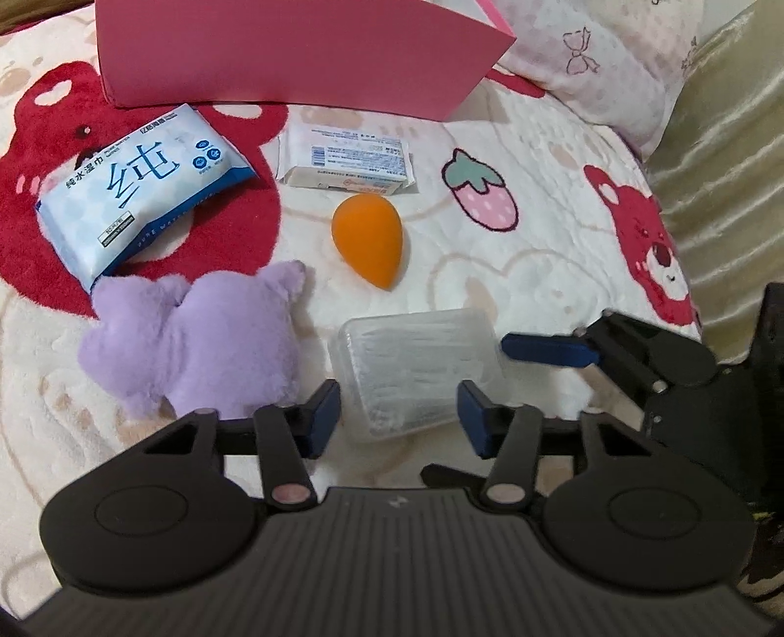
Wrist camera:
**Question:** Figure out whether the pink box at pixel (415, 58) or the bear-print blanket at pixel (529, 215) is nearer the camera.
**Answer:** the pink box

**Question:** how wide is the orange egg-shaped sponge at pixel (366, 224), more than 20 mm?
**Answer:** yep

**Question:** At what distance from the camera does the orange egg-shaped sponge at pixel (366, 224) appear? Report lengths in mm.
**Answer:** approximately 189 mm

